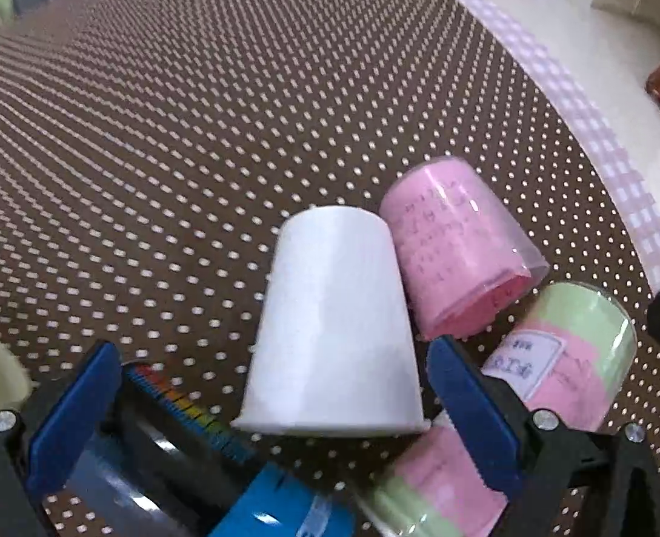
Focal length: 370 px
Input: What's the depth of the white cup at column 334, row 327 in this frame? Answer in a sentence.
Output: The white cup at column 334, row 327 has a depth from the camera of 12.9 cm.
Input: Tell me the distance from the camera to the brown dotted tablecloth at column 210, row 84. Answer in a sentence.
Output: The depth at the brown dotted tablecloth at column 210, row 84 is 23.6 cm.
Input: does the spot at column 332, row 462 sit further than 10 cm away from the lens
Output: yes
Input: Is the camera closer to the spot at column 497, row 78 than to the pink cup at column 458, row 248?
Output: no
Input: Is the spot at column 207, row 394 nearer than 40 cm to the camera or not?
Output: yes
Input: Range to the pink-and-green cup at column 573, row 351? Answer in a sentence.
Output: Along the camera's viewing axis, the pink-and-green cup at column 573, row 351 is 12.9 cm out.
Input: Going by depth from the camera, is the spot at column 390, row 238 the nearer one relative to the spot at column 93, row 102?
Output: yes
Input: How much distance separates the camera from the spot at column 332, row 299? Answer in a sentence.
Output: The spot at column 332, row 299 sits 13.5 cm from the camera.
